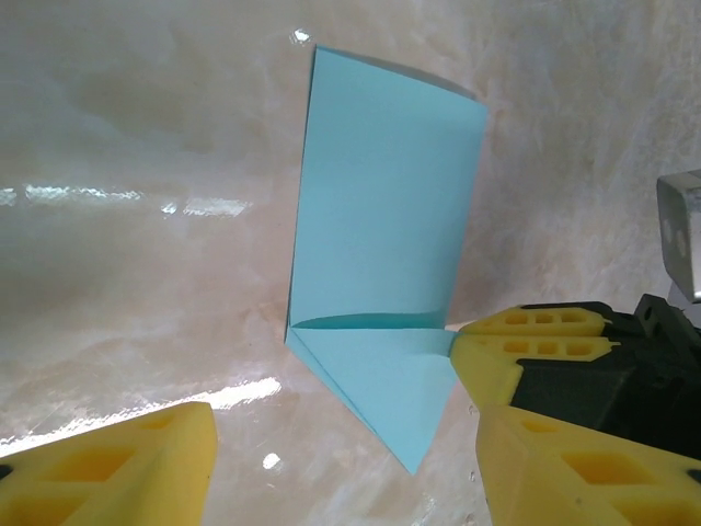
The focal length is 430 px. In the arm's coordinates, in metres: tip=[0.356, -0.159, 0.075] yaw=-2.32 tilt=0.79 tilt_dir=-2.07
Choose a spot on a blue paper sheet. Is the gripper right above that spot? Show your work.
Blue paper sheet: pixel (392, 141)
Going straight down, the gripper lands at: (214, 337)
Error right in the picture ≈ 0.079 m
Error up in the picture ≈ 0.059 m
Picture right, in the arm's axes = (cos(yaw), sin(yaw)) = (cos(-2.32), sin(-2.32)) = (-0.681, -0.732)
Picture up, in the arm's axes = (-sin(yaw), cos(yaw)) = (0.732, -0.681)
Move = error right * picture right + error up * picture up = 0.079 * (-0.681, -0.732) + 0.059 * (0.732, -0.681) = (-0.011, -0.098) m
Goal = tip + move = (0.356, -0.159) + (-0.011, -0.098) = (0.345, -0.257) m
Distance to move = sqrt((-0.011)^2 + (-0.098)^2) = 0.099 m
Lined up (within 0.02 m)? 0.099 >= 0.02, so no
